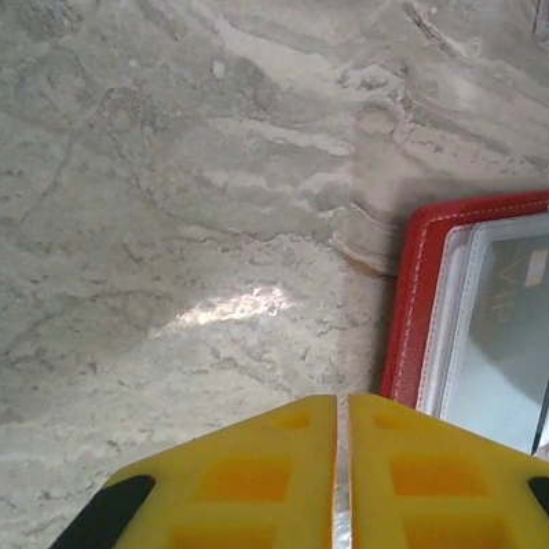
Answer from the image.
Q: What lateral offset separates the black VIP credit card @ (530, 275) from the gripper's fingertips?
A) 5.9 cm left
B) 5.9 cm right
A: B) 5.9 cm right
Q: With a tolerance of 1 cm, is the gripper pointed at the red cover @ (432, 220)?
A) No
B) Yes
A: A) No
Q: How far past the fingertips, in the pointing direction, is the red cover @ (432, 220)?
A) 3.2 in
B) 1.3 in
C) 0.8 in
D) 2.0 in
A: D) 2.0 in
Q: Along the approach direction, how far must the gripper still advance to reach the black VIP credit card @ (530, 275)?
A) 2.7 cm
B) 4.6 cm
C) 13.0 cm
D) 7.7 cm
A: D) 7.7 cm
